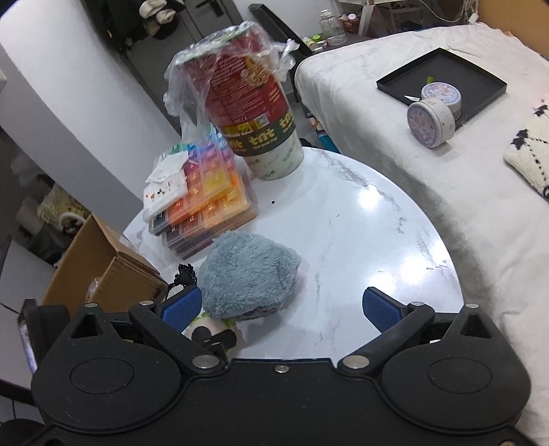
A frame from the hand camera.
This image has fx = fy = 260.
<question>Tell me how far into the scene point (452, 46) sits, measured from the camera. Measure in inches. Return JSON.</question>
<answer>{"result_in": 31.9}</answer>
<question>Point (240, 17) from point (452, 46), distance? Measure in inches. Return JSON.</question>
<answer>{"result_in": 48.7}</answer>
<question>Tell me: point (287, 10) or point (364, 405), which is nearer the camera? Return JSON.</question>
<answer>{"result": "point (364, 405)"}</answer>
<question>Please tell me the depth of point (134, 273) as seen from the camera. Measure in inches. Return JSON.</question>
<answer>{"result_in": 10.1}</answer>
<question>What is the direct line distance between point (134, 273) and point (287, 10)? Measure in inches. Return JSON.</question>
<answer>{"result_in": 68.4}</answer>
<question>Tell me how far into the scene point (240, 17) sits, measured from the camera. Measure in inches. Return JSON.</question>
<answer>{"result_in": 46.9}</answer>
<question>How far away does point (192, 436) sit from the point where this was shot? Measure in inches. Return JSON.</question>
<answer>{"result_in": 1.3}</answer>
